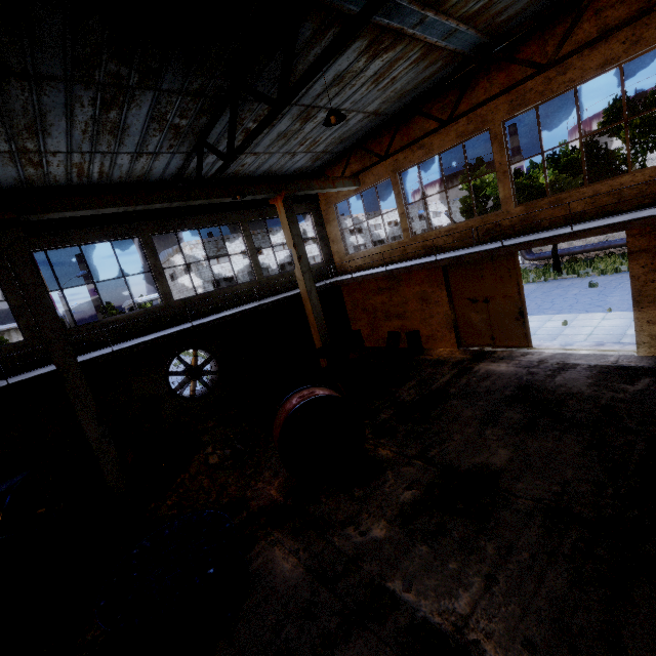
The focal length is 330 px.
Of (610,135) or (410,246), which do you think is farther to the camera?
(610,135)

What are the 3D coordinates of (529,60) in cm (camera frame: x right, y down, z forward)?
(561, -744, 914)

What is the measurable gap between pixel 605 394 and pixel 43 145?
50.6 ft

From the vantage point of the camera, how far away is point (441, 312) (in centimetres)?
1388

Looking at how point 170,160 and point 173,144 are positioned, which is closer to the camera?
point 173,144

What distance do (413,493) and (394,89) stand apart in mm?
11871

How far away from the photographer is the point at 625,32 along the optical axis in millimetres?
7738

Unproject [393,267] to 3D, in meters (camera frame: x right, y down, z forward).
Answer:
(2.52, -2.36, 12.72)

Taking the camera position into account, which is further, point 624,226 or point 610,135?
point 610,135

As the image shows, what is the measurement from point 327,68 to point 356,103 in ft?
8.49

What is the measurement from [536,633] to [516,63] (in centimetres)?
1281

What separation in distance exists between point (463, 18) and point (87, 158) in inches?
426

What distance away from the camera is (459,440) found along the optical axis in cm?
785

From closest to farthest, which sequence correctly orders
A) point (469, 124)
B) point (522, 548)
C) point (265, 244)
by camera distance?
point (522, 548)
point (469, 124)
point (265, 244)

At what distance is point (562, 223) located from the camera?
32.2 ft

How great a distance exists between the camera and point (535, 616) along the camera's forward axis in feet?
13.3

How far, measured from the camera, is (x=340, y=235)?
16.8 meters

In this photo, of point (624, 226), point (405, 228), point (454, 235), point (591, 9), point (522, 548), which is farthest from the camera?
point (405, 228)

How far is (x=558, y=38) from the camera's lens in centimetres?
862

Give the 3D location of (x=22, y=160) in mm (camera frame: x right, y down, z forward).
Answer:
(-8155, -4467, 8742)

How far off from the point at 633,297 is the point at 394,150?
947cm

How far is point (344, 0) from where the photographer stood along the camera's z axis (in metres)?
6.55

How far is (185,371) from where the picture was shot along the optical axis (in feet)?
42.8
